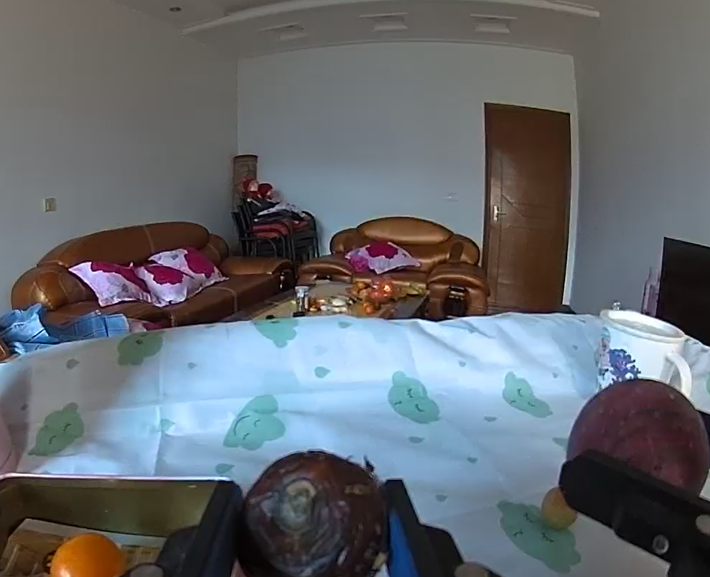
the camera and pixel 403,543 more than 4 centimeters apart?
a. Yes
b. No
a. Yes
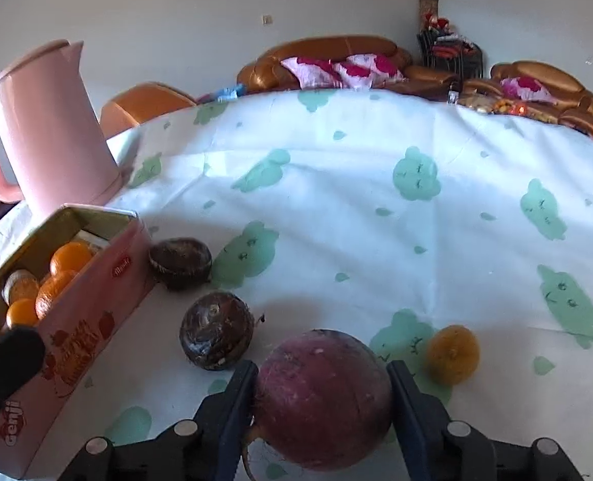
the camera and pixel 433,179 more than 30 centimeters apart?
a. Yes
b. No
b. No
